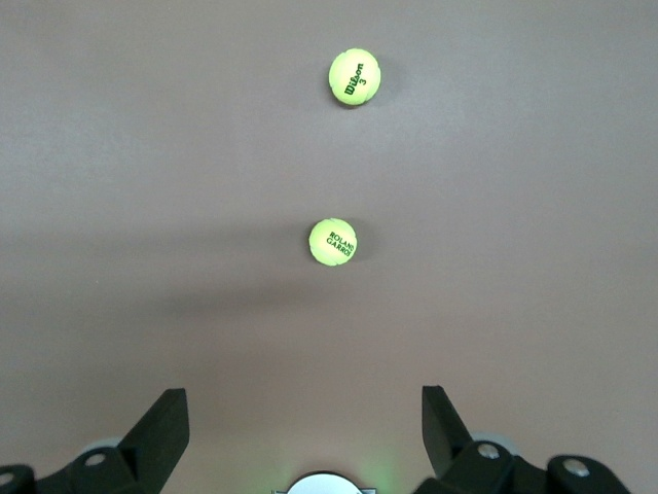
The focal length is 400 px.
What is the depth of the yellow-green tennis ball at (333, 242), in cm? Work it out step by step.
Real size ≈ 6.6 cm
Edge pixels: (333, 218), (333, 265)
Size in pixels = 265 − 218 = 47 px
Distance from the camera = focal length × real size / size in pixels = 400 × 6.6 / 47 = 56.2 cm
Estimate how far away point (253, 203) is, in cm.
60.3
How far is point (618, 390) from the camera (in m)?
0.662
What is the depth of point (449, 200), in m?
0.598
